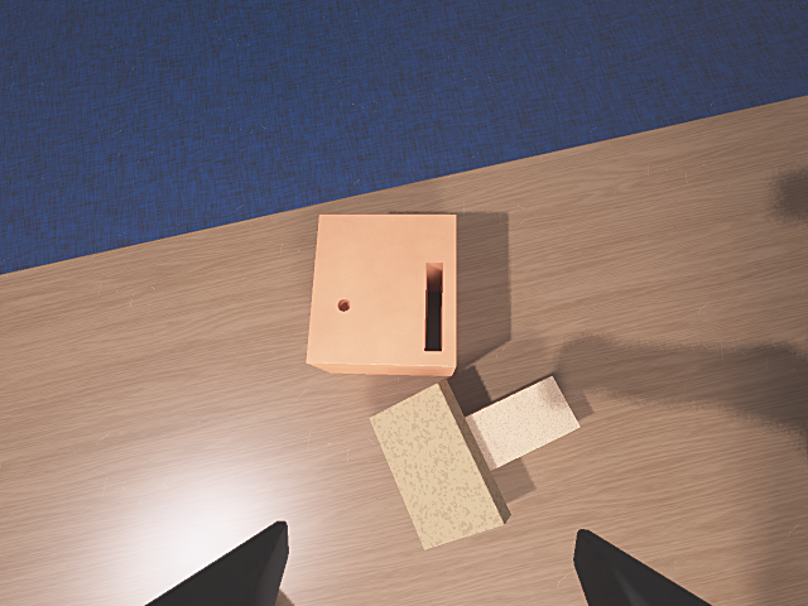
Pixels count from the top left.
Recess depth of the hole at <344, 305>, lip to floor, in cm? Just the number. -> 1.0
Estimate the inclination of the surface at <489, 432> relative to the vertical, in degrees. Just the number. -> 90
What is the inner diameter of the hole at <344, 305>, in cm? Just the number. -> 1.0
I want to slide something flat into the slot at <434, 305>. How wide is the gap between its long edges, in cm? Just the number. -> 1.3
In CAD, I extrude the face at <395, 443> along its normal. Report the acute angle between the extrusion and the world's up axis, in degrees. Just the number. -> 28
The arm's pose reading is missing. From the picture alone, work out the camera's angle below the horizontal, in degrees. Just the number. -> 75
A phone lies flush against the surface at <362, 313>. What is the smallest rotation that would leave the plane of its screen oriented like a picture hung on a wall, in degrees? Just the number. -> 90
